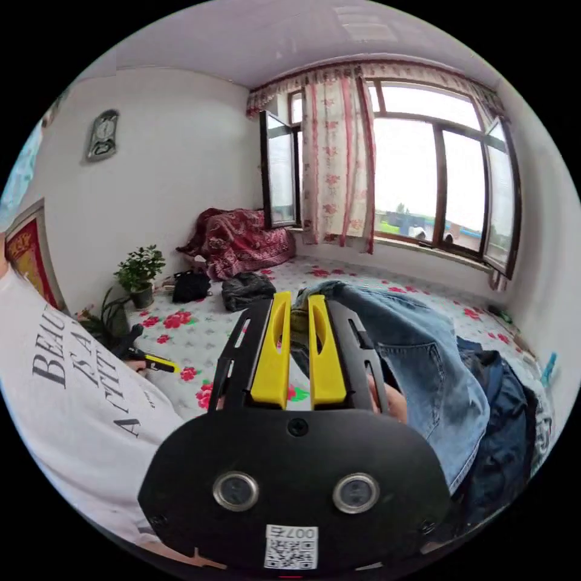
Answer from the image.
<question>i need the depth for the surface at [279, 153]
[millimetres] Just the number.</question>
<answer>1941</answer>
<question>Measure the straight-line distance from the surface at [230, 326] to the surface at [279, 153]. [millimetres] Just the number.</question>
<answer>2423</answer>
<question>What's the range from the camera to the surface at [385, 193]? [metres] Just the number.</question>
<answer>1.841</answer>
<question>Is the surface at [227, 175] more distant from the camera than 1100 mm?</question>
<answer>yep</answer>
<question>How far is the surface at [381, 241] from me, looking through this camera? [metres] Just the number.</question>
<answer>1.964</answer>
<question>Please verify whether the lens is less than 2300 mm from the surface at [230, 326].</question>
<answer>yep</answer>
